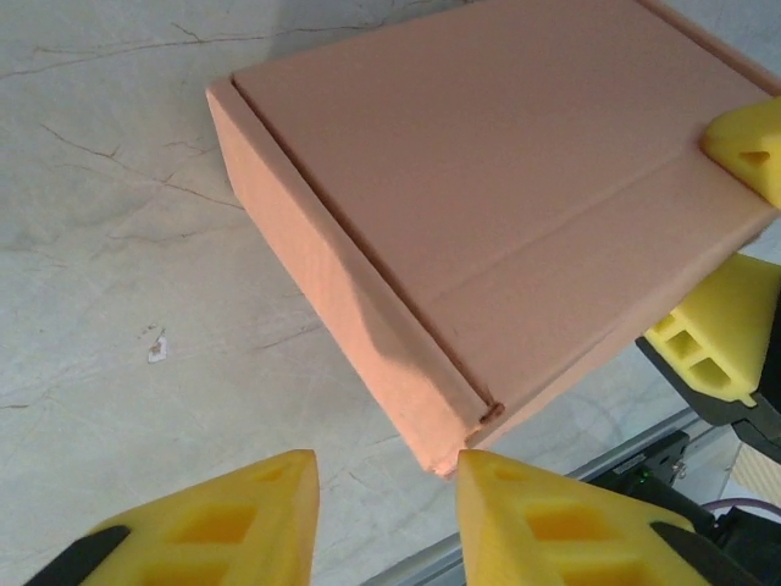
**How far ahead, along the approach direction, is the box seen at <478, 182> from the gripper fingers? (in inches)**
Approx. 1.6 inches.

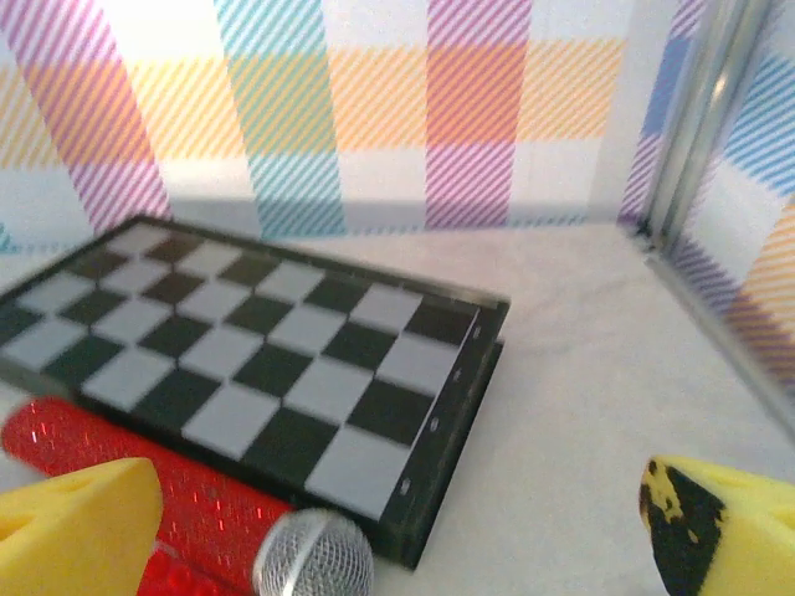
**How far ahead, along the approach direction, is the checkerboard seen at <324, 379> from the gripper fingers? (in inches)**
Approx. 6.9 inches.

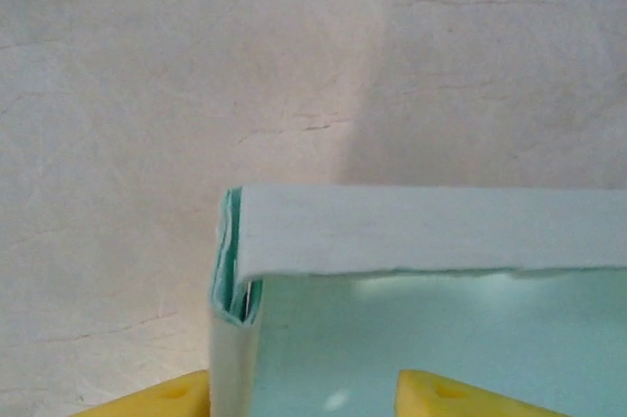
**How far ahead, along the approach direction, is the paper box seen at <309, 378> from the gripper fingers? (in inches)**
Approx. 1.3 inches.

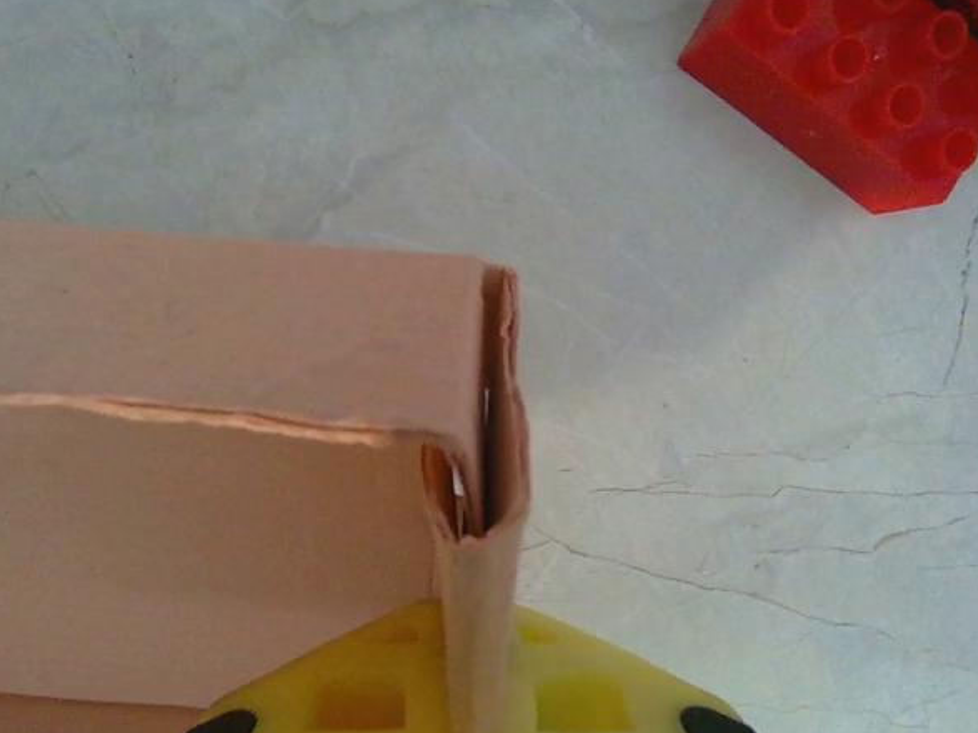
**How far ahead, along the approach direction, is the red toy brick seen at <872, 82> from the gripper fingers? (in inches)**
Approx. 3.2 inches.

